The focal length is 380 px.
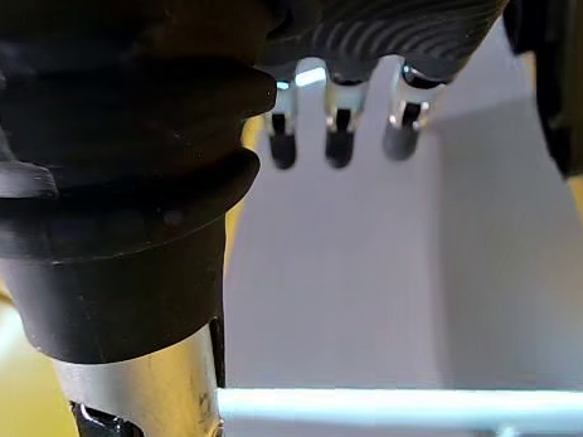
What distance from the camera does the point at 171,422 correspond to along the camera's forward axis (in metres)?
0.092

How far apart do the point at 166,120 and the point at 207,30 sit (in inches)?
0.58

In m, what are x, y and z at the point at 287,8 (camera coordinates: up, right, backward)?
(0.036, -0.001, -0.064)

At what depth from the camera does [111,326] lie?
0.076 metres

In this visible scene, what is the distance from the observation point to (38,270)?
67 millimetres

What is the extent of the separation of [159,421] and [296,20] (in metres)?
0.093

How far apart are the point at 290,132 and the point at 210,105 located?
0.390 ft

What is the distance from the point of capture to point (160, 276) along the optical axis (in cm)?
7.5

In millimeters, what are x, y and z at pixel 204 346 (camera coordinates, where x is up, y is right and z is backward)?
(-31, -21, -92)

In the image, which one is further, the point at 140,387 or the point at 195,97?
the point at 140,387

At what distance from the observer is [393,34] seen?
0.096 metres

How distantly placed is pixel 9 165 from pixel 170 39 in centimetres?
3.0

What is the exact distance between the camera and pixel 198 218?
6.6cm

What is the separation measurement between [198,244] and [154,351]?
0.086 ft

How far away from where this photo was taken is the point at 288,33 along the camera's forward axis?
7.3 centimetres

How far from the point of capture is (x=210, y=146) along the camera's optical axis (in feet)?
0.212

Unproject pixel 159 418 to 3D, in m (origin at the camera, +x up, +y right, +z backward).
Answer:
(-0.047, -0.031, -0.090)

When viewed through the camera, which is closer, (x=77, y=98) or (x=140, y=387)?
(x=77, y=98)

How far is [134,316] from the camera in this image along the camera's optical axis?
0.077 metres

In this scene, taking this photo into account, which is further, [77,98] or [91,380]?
[91,380]

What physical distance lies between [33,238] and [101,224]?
0.010 m
